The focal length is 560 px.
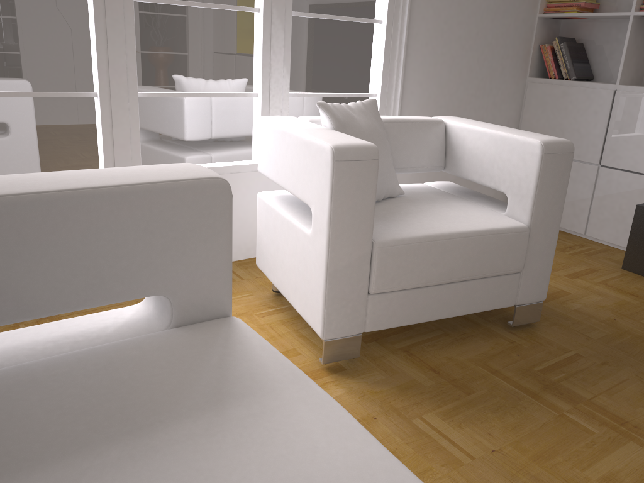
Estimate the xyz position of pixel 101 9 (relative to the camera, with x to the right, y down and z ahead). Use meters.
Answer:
(-0.93, -0.93, 2.34)

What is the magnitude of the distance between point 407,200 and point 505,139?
49cm

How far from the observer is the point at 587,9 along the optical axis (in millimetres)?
3786

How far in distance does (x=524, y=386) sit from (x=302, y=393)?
4.25 feet

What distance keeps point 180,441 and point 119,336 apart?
1.42 feet

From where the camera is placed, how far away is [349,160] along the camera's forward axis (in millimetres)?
1835

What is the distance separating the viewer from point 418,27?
3323 mm

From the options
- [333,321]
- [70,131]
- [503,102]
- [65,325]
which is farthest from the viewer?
[503,102]

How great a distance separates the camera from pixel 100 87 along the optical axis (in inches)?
95.7

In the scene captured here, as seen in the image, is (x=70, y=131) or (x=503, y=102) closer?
(x=70, y=131)

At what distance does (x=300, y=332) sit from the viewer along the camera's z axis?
2.33 metres

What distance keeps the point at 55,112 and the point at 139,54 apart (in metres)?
0.45

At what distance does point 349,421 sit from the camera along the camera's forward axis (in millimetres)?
968

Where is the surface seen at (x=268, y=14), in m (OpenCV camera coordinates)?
(-0.27, -1.07, 2.77)

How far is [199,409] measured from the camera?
0.97 metres

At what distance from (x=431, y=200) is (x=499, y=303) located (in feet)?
1.79

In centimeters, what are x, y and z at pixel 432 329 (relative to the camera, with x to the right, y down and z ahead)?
(48, 43, 242)

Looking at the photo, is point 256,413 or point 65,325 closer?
point 256,413

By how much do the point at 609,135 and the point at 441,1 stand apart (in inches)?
54.2

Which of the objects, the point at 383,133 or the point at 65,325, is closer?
the point at 65,325

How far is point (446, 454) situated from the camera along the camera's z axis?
1.67 m

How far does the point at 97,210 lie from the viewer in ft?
3.61

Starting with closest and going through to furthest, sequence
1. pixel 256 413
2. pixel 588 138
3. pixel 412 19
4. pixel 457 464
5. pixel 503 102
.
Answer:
pixel 256 413 → pixel 457 464 → pixel 412 19 → pixel 588 138 → pixel 503 102
